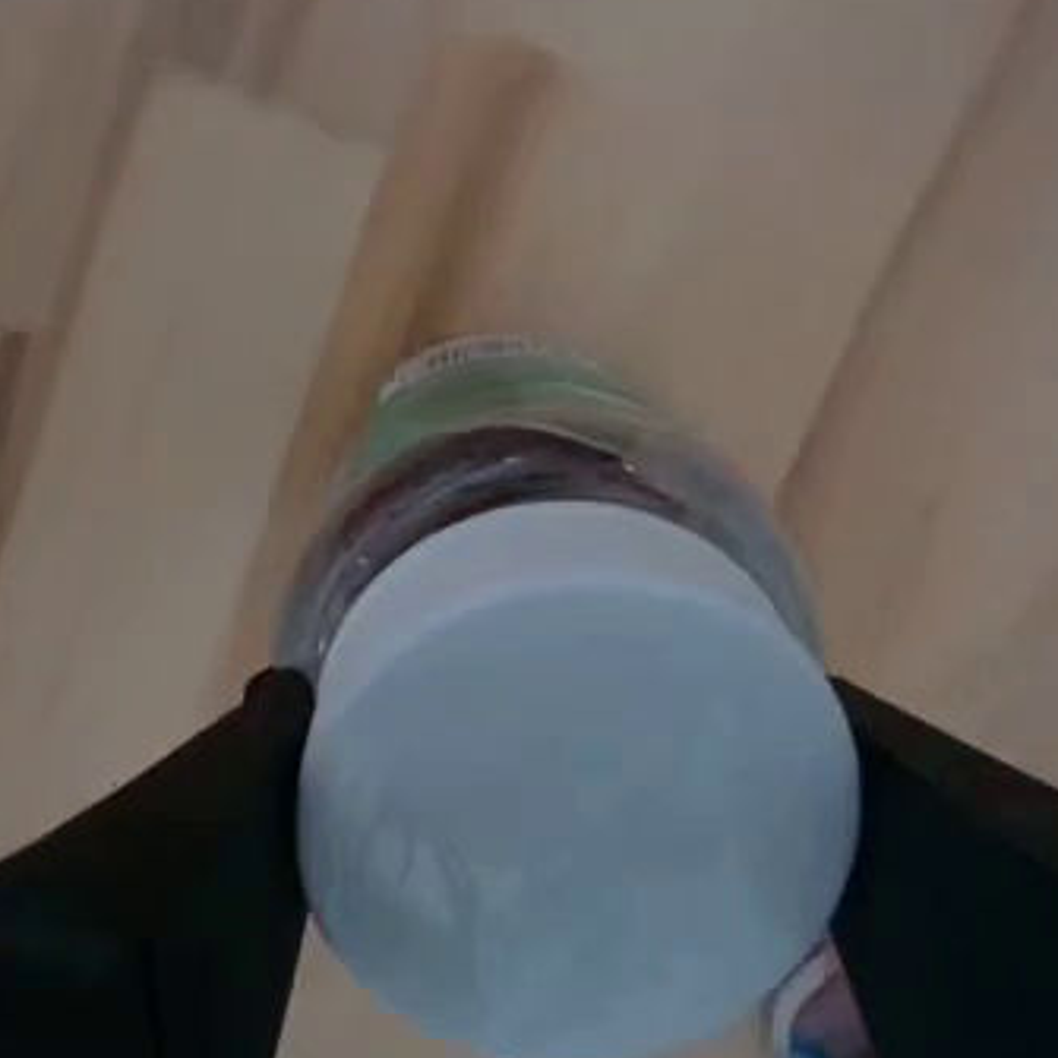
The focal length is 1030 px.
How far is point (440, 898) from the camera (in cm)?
8.8
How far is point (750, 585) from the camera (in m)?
0.09
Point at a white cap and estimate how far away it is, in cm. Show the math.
Position in the image: (579, 762)
Edge pixels: (301, 784), (857, 784)
Apparent size = 857 − 301 = 556 px
Real size ≈ 4.7 cm
Depth = focal length × real size / apparent size = 1030 × 4.7 / 556 = 8.7 cm
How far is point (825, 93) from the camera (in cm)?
18.0
